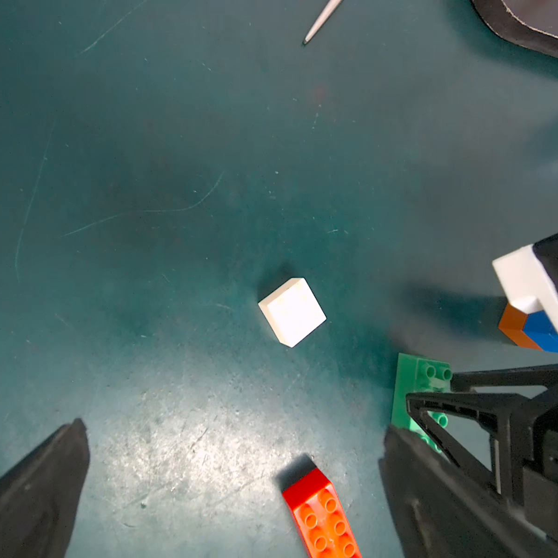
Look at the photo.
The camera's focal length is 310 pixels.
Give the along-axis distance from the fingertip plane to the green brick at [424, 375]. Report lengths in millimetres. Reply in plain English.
Along the tool axis, the green brick at [424, 375] sits beyond the tool tip by 110 mm.

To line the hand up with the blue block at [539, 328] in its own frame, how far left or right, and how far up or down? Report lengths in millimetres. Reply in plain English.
The sideways and vertical offset from the gripper's axis to the blue block at [539, 328] is 242 mm to the right and 62 mm down.

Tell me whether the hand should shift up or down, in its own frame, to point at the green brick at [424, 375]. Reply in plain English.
To aim directly at the green brick at [424, 375], the end effector must shift, in its own frame, down.

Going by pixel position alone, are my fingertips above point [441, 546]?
Yes.

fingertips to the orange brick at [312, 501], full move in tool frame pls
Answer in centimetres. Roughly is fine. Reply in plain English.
Measured from the fingertips in the tool frame, the orange brick at [312, 501] lies 5 cm to the right, 13 cm down and 6 cm forward.

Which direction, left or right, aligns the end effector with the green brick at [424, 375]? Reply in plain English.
Compared with the jaws, the green brick at [424, 375] is off to the right.

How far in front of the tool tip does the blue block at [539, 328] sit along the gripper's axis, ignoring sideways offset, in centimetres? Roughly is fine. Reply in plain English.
Ignoring sideways offset, the blue block at [539, 328] is ahead of the fingertips along the approach axis by 14 cm.

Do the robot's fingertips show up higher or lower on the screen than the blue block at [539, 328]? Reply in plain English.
The robot's fingertips are lower in the image.

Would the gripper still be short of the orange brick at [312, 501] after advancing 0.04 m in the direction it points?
Yes

